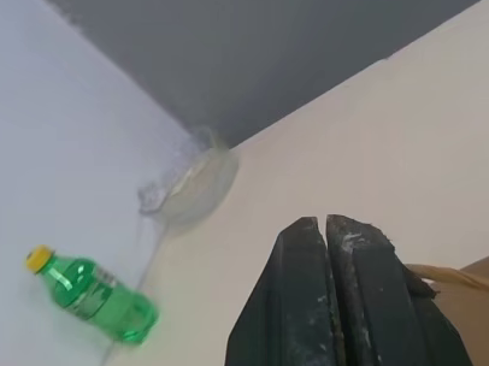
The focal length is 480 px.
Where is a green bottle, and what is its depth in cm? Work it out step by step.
Position in the image: (82, 288)
Edge pixels: (30, 253), (147, 331)
Apparent size = √((147 − 30)² + (331 − 253)²) = 141 px
Real size ≈ 15.9 cm
Distance from the camera = focal length × real size ÷ apparent size = 480 × 15.9 ÷ 141 = 54.1 cm
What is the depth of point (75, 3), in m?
0.73
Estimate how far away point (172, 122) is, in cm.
86.1
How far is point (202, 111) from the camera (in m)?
0.85
